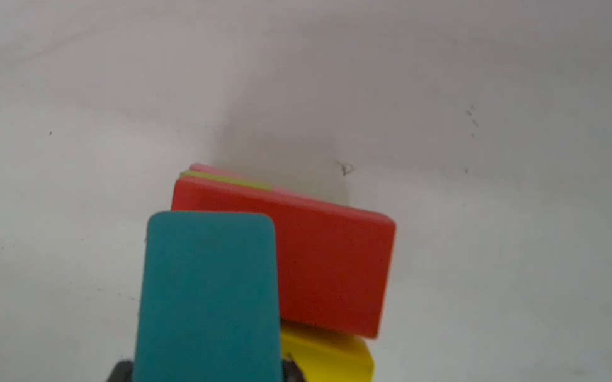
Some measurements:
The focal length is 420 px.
When you look at this picture and think about how far things are from the camera, which would you say is nearer, the red block seen at x=332, y=263 or the teal block seen at x=208, y=309? The teal block sits closer.
In this image, is the surface at x=542, y=326 over 440 millimetres away from the camera? True or false? False
Along the optical axis, what's the offset from the surface at x=301, y=292 to the surface at x=580, y=226 (millimeters)? Approximately 63 millimetres.
Distance, the teal block seen at x=208, y=309 to the red block seen at x=332, y=263 (millimeters)? Roughly 44 millimetres.
depth from camera for the surface at x=604, y=267
I need it in millimeters. Roughly 185 millimetres.
